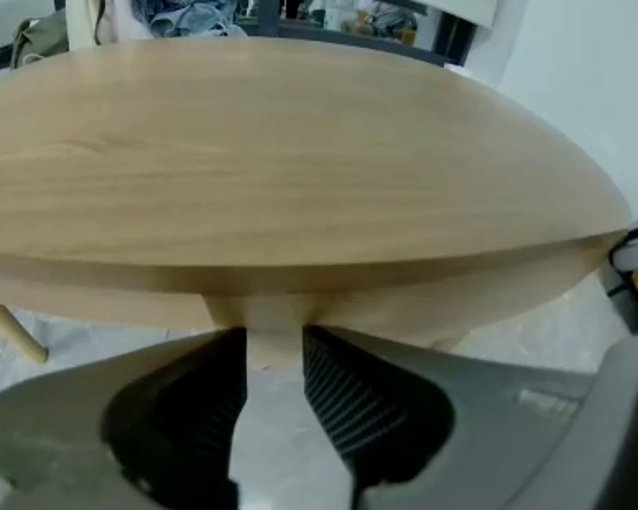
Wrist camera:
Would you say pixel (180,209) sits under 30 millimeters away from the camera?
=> No.
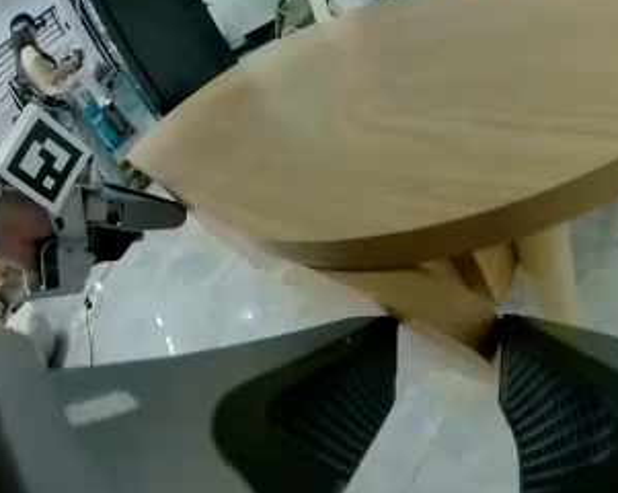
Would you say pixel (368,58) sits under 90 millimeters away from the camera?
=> No.
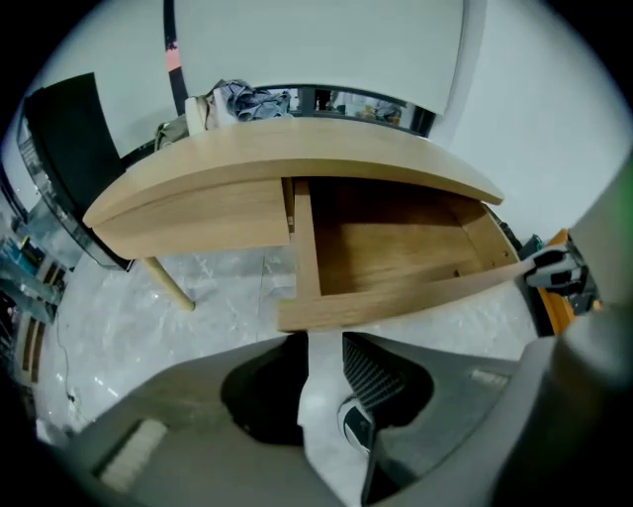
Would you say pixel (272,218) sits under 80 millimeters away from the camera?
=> No.
